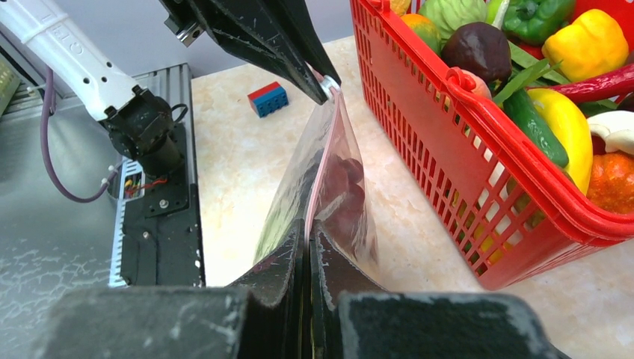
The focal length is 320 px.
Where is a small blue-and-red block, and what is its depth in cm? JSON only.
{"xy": [269, 99], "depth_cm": 59.4}
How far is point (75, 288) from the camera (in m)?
0.443
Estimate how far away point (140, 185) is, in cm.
54.3
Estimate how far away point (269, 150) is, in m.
0.562
